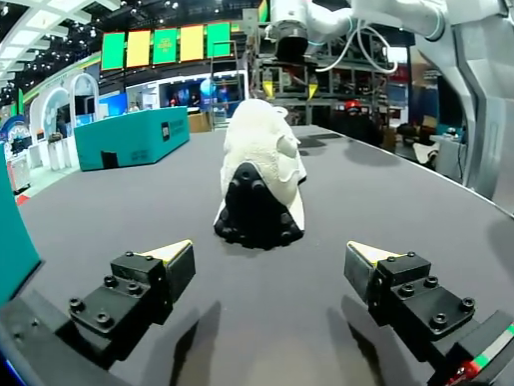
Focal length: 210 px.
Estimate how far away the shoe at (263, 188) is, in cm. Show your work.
Physical size ≈ 12.5 cm
Endpoints: (257, 246), (273, 107)
Size in pixels = √((273 − 257)² + (246 − 107)²) = 140 px
Distance from the camera = focal length × physical size / size in pixels = 210 × 12.5 / 140 = 18.8 cm
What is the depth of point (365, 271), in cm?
8.0
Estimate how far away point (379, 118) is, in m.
2.886
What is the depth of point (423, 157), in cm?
192.6
